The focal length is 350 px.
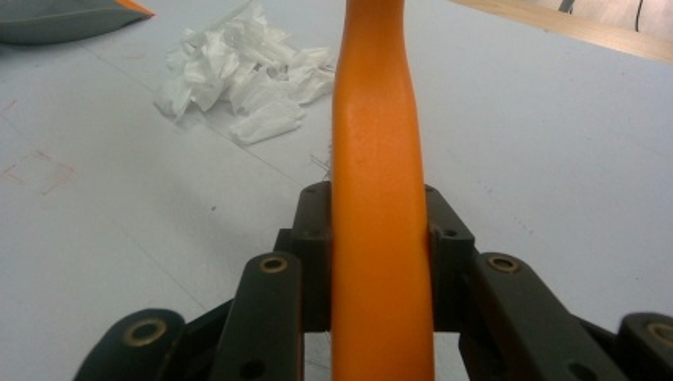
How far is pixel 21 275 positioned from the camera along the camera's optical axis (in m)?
0.191

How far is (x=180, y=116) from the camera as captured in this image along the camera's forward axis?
10.20 inches

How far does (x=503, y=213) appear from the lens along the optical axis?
0.704 ft

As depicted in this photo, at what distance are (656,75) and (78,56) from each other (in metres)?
0.522

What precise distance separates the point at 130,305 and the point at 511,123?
11.05 inches

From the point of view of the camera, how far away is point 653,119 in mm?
265

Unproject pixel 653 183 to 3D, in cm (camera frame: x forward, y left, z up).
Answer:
(22.7, -21.1, 0.4)

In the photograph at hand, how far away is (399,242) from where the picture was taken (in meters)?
0.080

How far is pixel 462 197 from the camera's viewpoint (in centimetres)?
22.2

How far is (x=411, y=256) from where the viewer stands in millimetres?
79

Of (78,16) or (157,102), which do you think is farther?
(78,16)

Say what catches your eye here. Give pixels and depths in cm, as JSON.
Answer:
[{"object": "orange brush handle", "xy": [380, 238], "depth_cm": 8.0}]

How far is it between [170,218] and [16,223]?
0.310 feet

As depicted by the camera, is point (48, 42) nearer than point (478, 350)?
No

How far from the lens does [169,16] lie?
0.367 m

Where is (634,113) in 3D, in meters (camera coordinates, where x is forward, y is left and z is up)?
(0.269, -0.234, 0.060)

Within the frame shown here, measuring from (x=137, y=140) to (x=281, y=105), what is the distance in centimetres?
11.0

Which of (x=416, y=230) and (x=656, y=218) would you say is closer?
(x=416, y=230)
